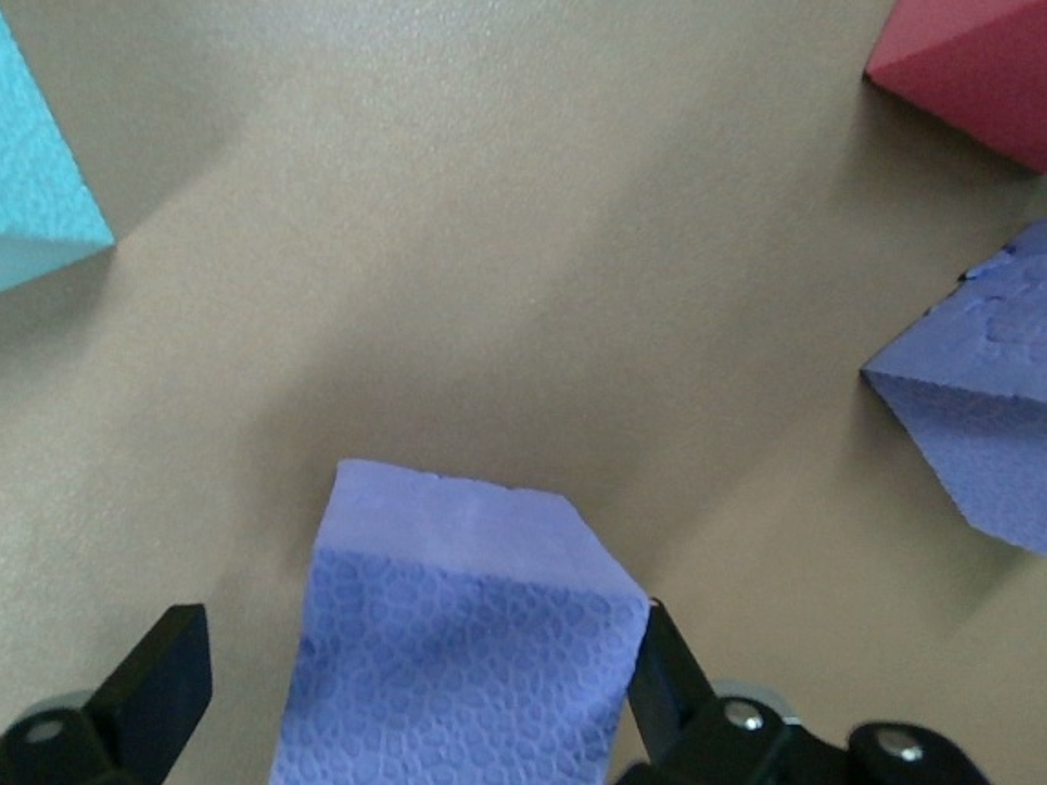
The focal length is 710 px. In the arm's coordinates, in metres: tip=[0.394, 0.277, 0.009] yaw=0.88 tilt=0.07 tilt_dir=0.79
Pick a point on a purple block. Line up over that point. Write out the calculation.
Purple block: pixel (453, 641)
Spot straight below the gripper: (419, 608)
Offset right in the image ≈ 0.005 m
Offset up in the image ≈ 0.018 m, after correcting for the viewing angle (in raw pixels, the point is below the landing spot)
Image right, in the arm's axes = (cos(yaw), sin(yaw)) = (cos(0.88), sin(0.88)) = (0.637, 0.771)
Image up, in the arm's axes = (-sin(yaw), cos(yaw)) = (-0.771, 0.637)
Move = offset right · image right + offset up · image up = 0.005 · (0.637, 0.771) + 0.018 · (-0.771, 0.637) = (-0.011, 0.015) m
Goal = tip + move = (0.394, 0.277) + (-0.011, 0.015) = (0.383, 0.292) m
Distance to move = √((-0.011)² + 0.015²) = 0.019 m
Already lined up (within 0.02 m)? 0.019 < 0.02, so yes
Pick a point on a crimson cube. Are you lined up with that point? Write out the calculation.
Crimson cube: pixel (974, 37)
Spot straight below the gripper: (419, 608)
Offset right in the image ≈ 0.116 m
Offset up in the image ≈ 0.125 m
Image right, in the arm's axes = (cos(yaw), sin(yaw)) = (cos(0.88), sin(0.88)) = (0.637, 0.771)
Image up, in the arm's axes = (-sin(yaw), cos(yaw)) = (-0.771, 0.637)
Move = offset right · image right + offset up · image up = 0.116 · (0.637, 0.771) + 0.125 · (-0.771, 0.637) = (-0.022, 0.169) m
Goal = tip + move = (0.394, 0.277) + (-0.022, 0.169) = (0.372, 0.446) m
Distance to move = √((-0.022)² + 0.169²) = 0.170 m
Lined up (within 0.02 m)? 0.170 ≥ 0.02, so no
